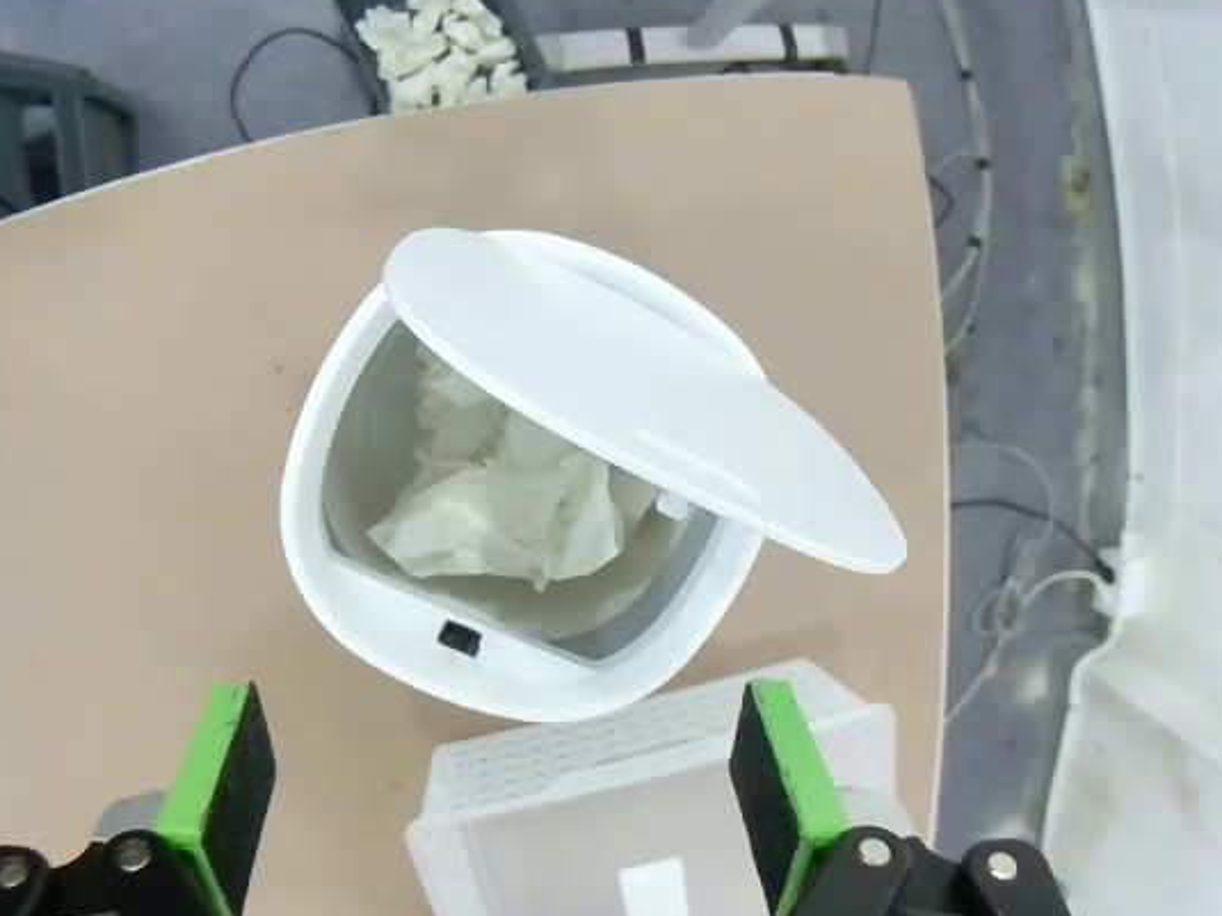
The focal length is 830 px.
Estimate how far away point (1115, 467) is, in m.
1.41
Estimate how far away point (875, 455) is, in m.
0.38
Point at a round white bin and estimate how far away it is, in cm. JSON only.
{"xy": [540, 314], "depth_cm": 13.8}
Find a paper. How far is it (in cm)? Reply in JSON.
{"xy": [503, 496], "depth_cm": 27.6}
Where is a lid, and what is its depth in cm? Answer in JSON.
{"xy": [590, 364], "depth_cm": 12.9}
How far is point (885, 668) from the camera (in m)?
0.41
